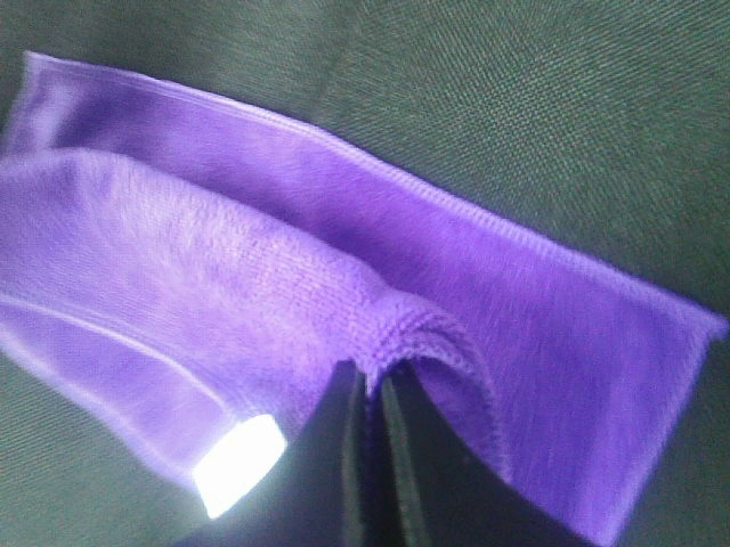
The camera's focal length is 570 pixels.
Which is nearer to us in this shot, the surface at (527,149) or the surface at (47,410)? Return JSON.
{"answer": "surface at (527,149)"}
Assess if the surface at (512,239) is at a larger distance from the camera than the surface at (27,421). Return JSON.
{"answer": false}
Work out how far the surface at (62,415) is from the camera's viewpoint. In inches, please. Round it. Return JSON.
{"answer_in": 9}
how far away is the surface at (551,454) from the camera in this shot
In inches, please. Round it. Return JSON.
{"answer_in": 7}
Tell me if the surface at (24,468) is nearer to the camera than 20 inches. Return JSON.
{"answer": true}
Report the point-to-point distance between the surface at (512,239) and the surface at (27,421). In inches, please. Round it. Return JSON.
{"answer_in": 8}
